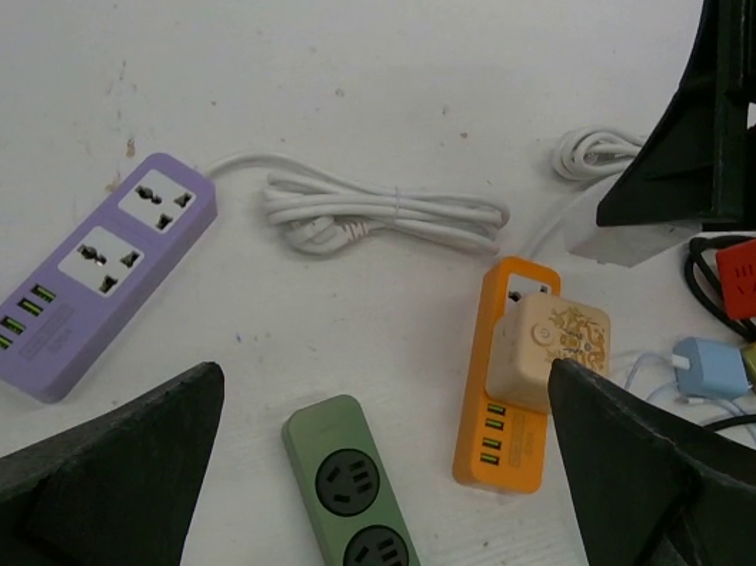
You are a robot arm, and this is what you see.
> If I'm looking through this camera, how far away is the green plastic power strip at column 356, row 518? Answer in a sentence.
The depth of the green plastic power strip at column 356, row 518 is 31cm.
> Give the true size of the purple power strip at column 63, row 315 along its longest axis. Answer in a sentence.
From one end to the other, the purple power strip at column 63, row 315 is roughly 16cm.
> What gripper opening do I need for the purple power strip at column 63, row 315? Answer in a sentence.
The physical width of the purple power strip at column 63, row 315 comes out to 6cm.
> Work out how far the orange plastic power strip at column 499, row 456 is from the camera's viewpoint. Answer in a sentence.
In this image, the depth of the orange plastic power strip at column 499, row 456 is roughly 34cm.
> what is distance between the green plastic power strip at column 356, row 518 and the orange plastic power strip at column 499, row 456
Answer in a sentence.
A straight line from the green plastic power strip at column 356, row 518 to the orange plastic power strip at column 499, row 456 would be 9cm long.
